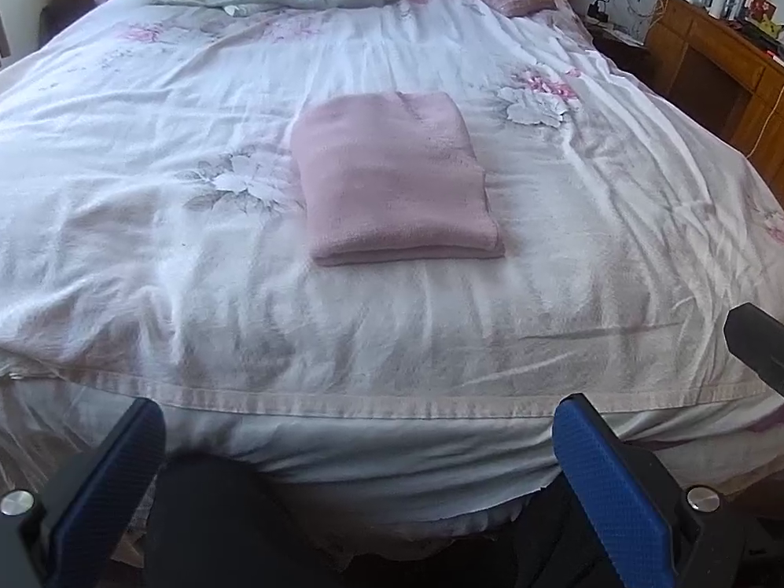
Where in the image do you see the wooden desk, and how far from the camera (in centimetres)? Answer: 729,56, 161.2cm
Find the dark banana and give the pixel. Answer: No dark banana in this image
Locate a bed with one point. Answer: 84,237
